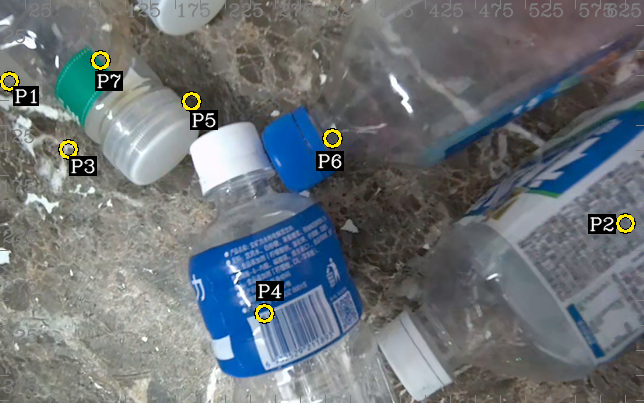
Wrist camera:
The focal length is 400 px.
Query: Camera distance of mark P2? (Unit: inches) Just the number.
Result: 5
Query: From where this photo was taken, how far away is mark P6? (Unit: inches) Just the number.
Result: 6
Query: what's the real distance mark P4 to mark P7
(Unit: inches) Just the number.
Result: 5
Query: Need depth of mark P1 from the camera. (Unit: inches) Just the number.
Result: 6
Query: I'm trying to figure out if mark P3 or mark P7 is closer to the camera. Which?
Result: mark P7
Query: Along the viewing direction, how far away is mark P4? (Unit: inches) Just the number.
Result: 5
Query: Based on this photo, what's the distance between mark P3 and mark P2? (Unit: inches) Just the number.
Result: 10
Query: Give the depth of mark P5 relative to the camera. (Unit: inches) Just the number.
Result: 8
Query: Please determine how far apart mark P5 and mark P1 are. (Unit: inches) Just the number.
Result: 3
